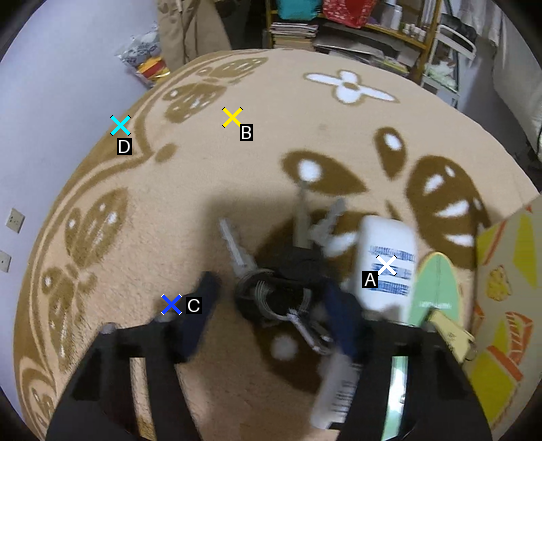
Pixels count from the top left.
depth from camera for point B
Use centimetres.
18.1
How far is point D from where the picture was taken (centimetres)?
22.8
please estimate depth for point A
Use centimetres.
10.5
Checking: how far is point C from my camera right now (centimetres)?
11.4
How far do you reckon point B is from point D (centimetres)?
19.6
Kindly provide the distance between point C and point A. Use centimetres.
13.2
